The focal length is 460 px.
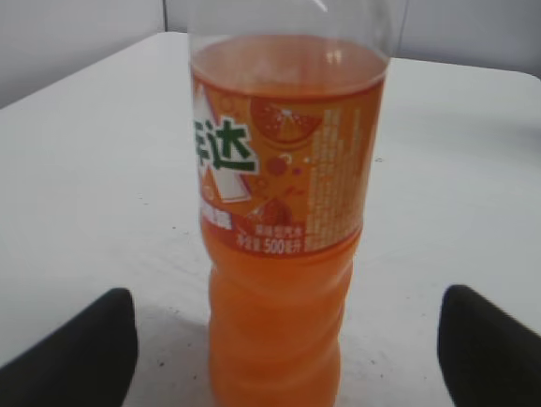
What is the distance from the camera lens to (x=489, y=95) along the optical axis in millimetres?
543

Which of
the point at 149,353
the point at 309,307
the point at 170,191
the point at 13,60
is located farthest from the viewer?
the point at 13,60

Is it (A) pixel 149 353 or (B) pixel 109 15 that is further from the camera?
(B) pixel 109 15

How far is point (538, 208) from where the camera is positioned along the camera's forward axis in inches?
13.98

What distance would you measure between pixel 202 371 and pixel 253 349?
0.066 metres

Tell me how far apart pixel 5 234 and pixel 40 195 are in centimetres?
4.7

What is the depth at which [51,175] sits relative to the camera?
0.369 metres

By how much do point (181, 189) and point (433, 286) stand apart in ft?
0.643

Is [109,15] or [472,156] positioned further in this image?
[109,15]

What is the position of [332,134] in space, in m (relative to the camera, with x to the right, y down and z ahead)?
(0.017, -0.019, 0.124)

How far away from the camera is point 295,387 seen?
182 millimetres

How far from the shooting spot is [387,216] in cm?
34.1

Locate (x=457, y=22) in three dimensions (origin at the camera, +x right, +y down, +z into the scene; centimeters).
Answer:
(26.0, -25.1, 63.4)

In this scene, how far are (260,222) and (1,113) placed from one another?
42.4cm

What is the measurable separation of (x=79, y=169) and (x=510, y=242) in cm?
33.2

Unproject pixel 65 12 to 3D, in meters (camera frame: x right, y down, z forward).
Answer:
(-0.262, -0.243, 0.587)

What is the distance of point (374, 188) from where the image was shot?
370 mm

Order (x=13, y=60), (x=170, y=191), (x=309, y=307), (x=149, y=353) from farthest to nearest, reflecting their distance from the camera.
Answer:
(x=13, y=60) → (x=170, y=191) → (x=149, y=353) → (x=309, y=307)

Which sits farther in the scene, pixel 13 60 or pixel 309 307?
pixel 13 60

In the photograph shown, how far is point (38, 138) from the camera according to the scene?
42.0 centimetres

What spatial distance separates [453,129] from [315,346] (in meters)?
0.359

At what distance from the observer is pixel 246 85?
12.0 cm

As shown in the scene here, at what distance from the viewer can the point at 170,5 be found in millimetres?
759
